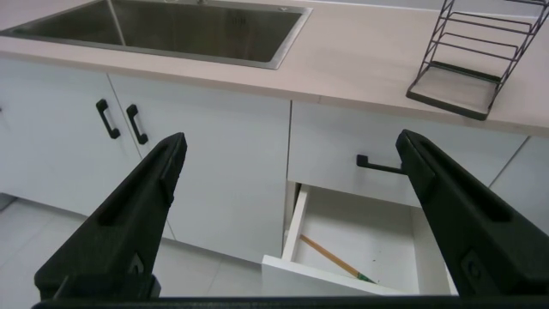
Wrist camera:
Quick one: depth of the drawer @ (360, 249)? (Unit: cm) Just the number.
71.3
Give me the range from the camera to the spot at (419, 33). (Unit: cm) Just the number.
70.0
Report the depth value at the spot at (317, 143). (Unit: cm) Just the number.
55.0
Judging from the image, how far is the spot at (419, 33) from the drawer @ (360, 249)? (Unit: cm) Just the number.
56.8
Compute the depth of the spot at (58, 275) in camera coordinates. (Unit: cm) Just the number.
6.5
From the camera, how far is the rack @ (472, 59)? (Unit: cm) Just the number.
59.1
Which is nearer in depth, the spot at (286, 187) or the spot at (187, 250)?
spot at (286, 187)
